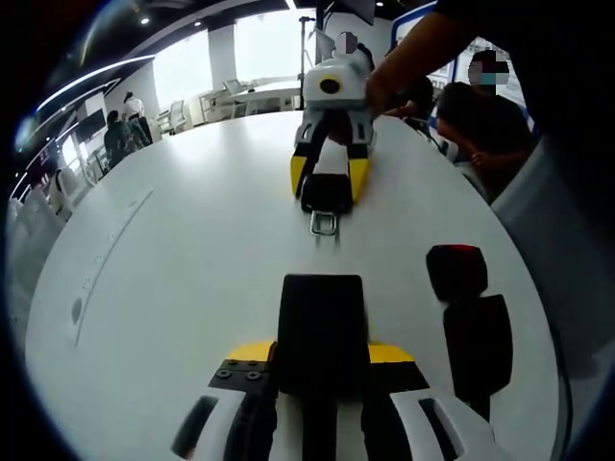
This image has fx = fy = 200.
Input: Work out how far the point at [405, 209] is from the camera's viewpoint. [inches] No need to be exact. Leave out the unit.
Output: 8
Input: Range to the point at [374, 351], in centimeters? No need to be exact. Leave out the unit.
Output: 9
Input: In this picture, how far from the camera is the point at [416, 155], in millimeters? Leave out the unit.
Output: 323
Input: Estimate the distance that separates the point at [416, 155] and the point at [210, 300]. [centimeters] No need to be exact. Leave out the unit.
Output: 39
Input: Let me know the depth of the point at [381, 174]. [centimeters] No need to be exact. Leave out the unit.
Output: 26
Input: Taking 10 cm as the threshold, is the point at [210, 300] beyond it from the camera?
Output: Yes.
